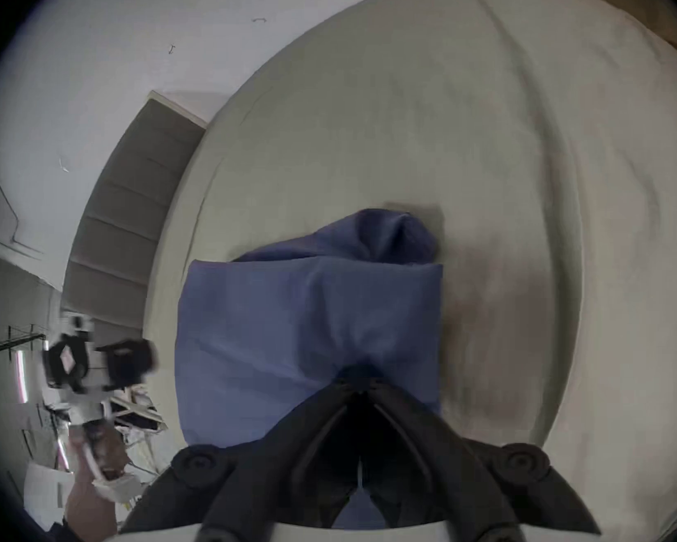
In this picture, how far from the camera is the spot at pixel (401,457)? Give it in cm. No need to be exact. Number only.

6

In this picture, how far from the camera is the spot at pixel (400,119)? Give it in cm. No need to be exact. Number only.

15

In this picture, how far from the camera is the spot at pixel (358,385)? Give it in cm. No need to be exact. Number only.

9

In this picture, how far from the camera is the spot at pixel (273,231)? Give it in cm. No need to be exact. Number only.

20

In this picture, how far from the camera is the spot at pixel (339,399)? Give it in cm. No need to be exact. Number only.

8

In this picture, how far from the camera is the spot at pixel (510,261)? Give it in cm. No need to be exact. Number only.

9

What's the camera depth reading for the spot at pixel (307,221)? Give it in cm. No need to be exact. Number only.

18

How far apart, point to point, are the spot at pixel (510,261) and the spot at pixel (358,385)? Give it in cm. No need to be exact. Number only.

9

